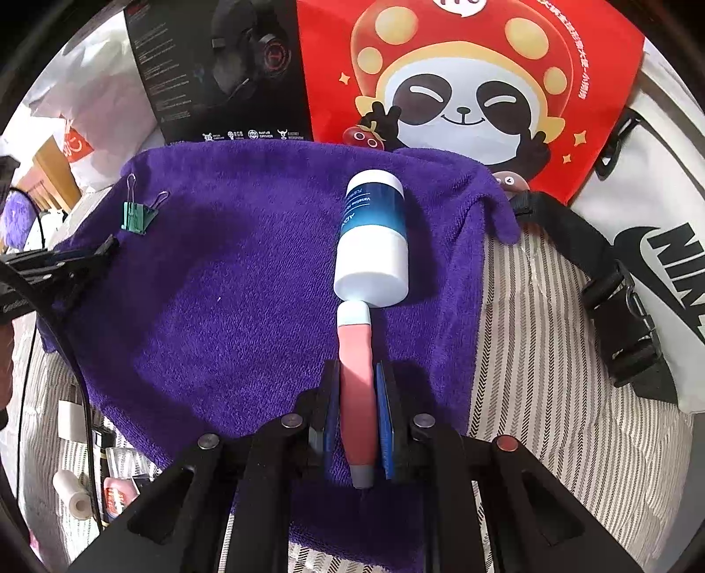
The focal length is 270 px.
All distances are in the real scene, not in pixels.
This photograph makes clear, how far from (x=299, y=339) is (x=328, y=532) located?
3.88 inches

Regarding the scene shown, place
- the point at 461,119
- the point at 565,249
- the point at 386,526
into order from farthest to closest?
1. the point at 565,249
2. the point at 461,119
3. the point at 386,526

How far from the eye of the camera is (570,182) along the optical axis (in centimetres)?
15.1

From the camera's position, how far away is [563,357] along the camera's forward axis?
13.2 cm

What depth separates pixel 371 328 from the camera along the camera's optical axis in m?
0.138

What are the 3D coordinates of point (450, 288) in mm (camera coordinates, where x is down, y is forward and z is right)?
(-6, 130, 46)

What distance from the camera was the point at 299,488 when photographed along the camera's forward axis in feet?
0.325

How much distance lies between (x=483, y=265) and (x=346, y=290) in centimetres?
6.7

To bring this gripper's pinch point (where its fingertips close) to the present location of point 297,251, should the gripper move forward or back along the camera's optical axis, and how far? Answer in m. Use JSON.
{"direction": "forward", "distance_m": 0.032}

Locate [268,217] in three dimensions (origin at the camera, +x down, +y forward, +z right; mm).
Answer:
(-57, 176, -63)

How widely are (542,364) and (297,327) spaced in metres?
0.144

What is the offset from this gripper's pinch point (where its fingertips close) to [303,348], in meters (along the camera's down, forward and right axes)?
(-0.012, 0.005, -0.029)

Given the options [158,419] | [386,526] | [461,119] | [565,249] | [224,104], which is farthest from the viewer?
[224,104]

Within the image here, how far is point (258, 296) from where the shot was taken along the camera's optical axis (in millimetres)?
148

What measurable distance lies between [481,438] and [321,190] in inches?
7.25

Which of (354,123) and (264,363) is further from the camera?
(354,123)

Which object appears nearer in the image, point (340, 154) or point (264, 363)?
point (264, 363)

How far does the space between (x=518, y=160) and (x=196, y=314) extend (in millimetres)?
242

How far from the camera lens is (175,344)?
0.134 m

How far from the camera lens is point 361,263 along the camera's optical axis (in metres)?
0.117

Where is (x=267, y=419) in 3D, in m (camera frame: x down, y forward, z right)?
(0.058, 0.117, -0.044)

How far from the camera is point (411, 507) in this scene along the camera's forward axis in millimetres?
94

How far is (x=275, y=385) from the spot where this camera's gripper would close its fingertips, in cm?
4.3

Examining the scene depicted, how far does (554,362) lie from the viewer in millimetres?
131

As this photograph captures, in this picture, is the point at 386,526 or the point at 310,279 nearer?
the point at 386,526

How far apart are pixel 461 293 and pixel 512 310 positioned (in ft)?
0.188

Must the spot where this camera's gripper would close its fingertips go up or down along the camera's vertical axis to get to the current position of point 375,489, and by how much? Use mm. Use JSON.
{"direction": "down", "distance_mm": 48}
